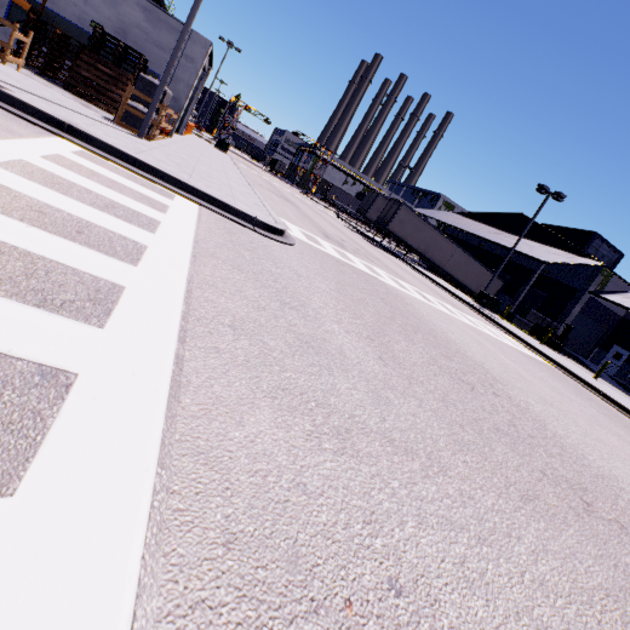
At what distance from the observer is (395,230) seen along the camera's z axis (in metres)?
34.7

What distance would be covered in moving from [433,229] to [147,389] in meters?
36.3

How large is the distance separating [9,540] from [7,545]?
2 centimetres

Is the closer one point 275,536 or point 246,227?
point 275,536

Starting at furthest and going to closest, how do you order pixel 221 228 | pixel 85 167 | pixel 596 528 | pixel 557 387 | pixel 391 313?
pixel 557 387
pixel 391 313
pixel 221 228
pixel 85 167
pixel 596 528

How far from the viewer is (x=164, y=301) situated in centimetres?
369

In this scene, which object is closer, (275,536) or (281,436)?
(275,536)

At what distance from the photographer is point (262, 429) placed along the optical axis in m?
2.74

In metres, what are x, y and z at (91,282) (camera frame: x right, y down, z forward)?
(-1.86, -0.28, 3.30)

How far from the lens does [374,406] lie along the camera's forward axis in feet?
13.2

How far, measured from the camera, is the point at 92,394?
2.24 metres

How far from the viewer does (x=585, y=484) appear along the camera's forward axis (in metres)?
5.25

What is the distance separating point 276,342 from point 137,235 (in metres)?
2.35

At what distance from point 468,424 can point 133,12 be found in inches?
851

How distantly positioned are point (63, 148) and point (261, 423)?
7002 mm

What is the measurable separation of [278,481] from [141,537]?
846 mm

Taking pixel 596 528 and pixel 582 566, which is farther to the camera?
pixel 596 528

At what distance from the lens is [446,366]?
7.15m

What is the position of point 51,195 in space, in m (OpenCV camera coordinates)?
(-3.10, -1.42, 4.60)

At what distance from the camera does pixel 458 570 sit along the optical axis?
251cm

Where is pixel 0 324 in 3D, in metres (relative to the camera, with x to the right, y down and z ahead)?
(-1.84, 0.04, 2.36)

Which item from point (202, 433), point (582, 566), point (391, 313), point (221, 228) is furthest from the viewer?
point (391, 313)

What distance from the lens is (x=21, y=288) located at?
2750 mm
